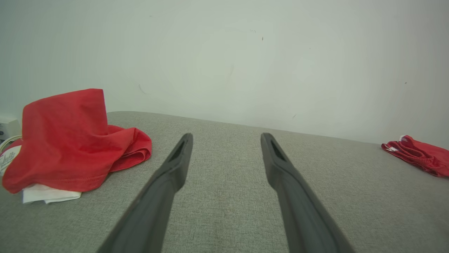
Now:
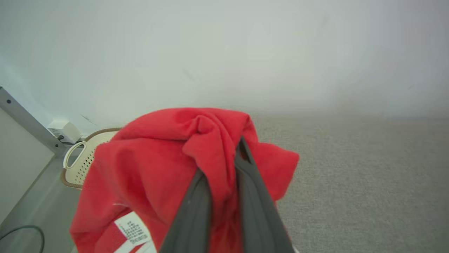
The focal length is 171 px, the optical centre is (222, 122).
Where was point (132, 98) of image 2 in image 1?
hidden
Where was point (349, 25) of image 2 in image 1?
[244, 66]
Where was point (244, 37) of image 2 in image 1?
[186, 65]
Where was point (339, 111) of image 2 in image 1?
[247, 121]
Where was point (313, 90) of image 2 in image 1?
[229, 104]
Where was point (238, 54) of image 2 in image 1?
[182, 75]
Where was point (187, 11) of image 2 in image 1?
[154, 45]
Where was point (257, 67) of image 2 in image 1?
[194, 85]
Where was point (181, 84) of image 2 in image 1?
[141, 91]
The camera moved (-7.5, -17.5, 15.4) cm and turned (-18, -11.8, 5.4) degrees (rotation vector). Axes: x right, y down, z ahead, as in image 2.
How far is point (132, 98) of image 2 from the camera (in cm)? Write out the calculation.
Match in image 1: hidden, so can't triangulate
Depth by eye ≈ 45.6 cm
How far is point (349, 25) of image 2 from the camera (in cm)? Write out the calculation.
Match in image 1: (244, 66)
Lens distortion: too large to triangulate
Depth by eye ≈ 28.4 cm
